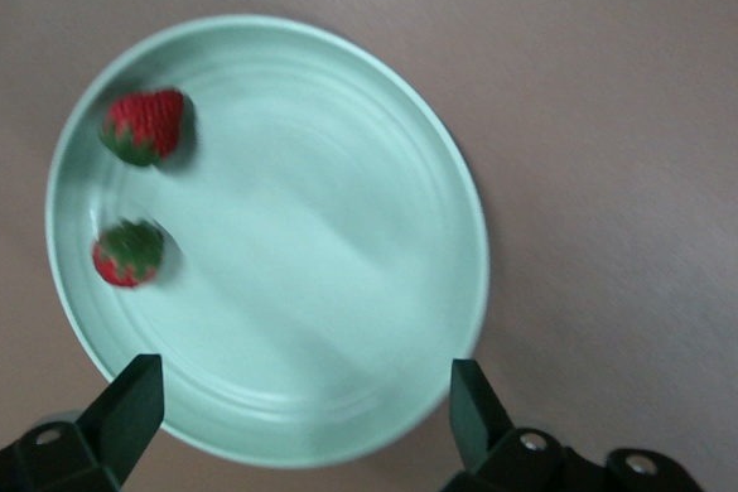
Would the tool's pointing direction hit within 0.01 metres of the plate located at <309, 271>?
No.
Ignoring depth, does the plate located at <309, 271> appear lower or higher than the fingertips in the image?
Higher.
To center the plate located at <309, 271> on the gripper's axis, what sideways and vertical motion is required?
Left: 0.003 metres, then up: 0.023 metres.
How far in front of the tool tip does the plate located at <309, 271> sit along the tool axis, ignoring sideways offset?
Approx. 0.067 metres.
